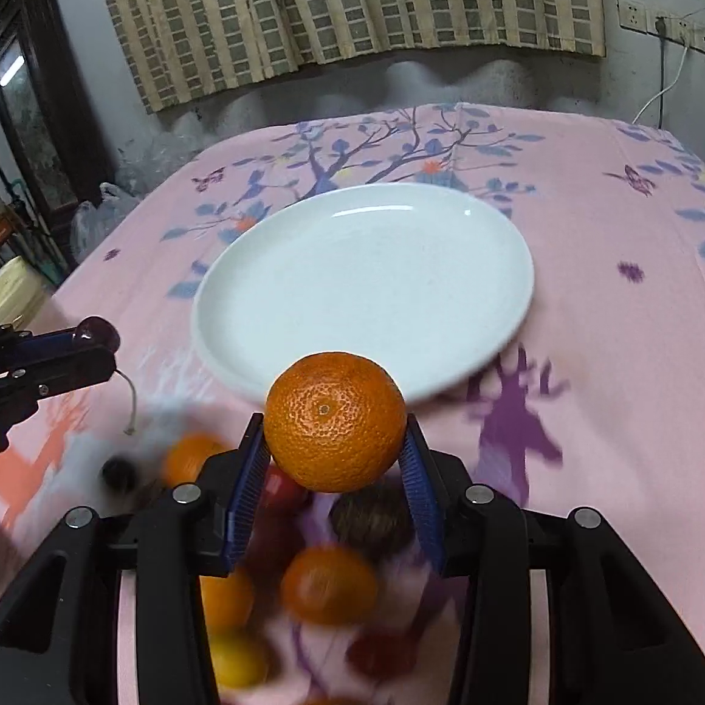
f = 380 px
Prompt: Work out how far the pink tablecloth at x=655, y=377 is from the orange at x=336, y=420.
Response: ~0.216m.

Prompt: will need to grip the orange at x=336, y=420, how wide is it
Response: ~0.043m.

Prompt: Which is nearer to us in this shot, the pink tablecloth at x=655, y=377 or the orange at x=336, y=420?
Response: The orange.

